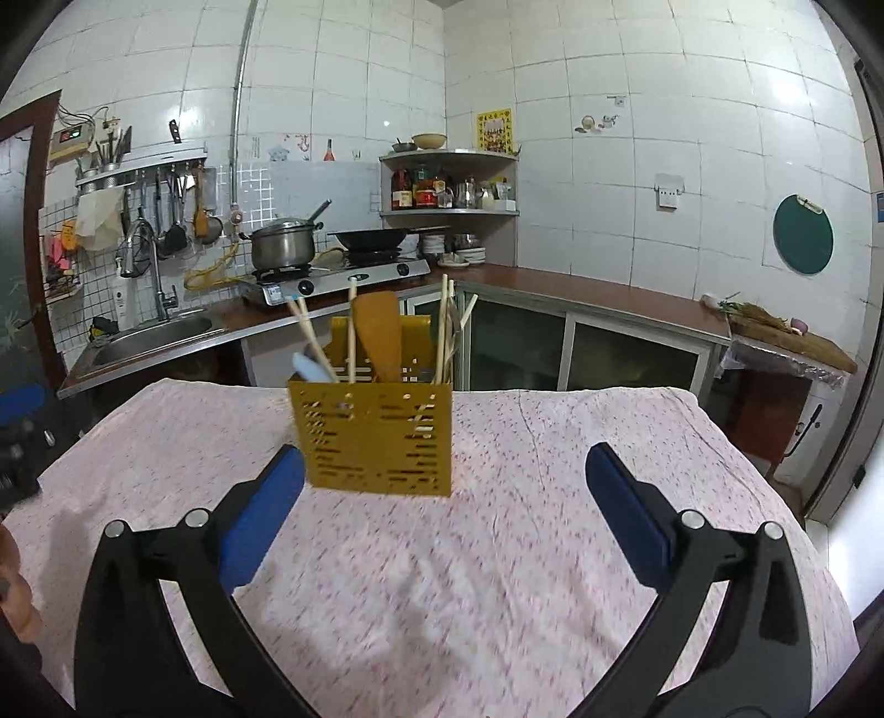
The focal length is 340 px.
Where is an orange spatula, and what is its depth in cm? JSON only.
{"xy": [375, 312], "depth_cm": 33.8}
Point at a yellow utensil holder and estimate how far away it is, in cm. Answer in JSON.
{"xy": [373, 437], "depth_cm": 30.5}
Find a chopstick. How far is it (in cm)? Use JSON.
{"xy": [351, 327], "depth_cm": 34.1}
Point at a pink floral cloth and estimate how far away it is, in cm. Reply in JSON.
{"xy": [495, 599], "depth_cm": 21.1}
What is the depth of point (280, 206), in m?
1.33
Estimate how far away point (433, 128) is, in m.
1.82
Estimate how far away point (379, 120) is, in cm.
154.8
